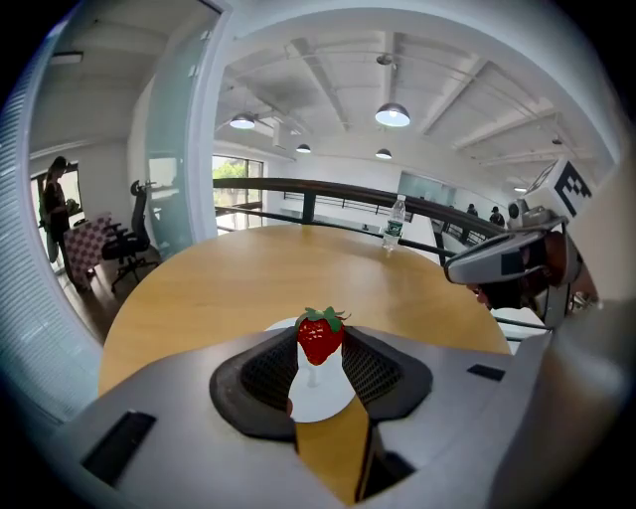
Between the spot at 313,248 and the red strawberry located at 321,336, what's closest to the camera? red strawberry located at 321,336
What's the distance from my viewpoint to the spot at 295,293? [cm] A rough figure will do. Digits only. 32
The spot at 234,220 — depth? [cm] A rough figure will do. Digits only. 482
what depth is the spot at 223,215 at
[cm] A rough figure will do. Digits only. 438
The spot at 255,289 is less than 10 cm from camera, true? No.
